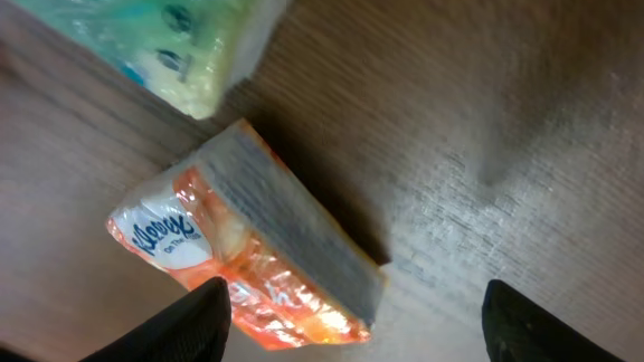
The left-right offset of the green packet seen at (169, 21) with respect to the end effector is 30 mm left.
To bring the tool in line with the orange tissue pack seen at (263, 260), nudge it left.
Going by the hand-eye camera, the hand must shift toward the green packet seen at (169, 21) up.
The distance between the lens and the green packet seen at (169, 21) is 58 mm.
